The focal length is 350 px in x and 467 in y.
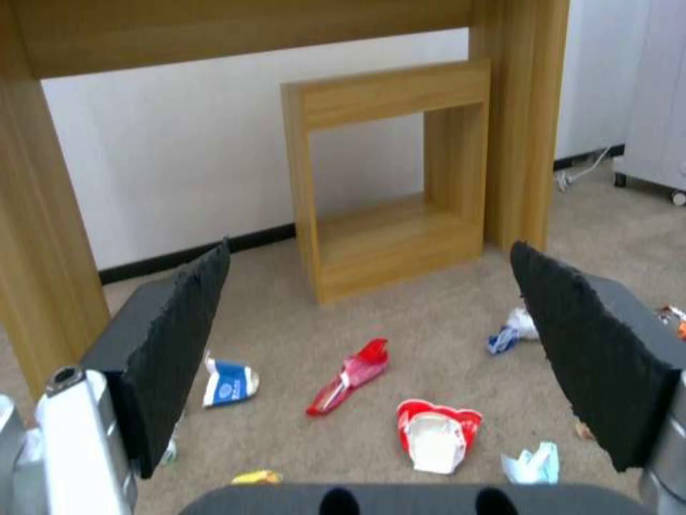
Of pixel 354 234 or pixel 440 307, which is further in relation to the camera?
pixel 354 234

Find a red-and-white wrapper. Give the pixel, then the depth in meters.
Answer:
[436, 435], 0.599 meters

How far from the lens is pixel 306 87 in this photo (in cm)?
89.9

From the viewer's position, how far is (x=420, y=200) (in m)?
1.40

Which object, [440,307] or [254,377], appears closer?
[254,377]

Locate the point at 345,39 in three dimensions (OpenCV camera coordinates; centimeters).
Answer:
(0.5, -51.8, 108.1)

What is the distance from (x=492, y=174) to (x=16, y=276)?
1302 millimetres

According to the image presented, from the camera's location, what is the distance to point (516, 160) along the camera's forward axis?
1.07 metres

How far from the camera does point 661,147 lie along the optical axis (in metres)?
1.35

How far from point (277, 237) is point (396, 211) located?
50.4cm

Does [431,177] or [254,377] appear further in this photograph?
[431,177]

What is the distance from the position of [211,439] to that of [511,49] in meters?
1.12

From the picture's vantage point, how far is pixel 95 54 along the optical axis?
0.91m

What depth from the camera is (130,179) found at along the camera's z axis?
4.128 ft

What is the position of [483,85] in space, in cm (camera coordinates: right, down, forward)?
(41.9, -38.8, 102.2)

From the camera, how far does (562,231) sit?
1265 millimetres

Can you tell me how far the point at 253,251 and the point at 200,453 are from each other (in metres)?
0.79

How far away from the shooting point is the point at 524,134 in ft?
3.34
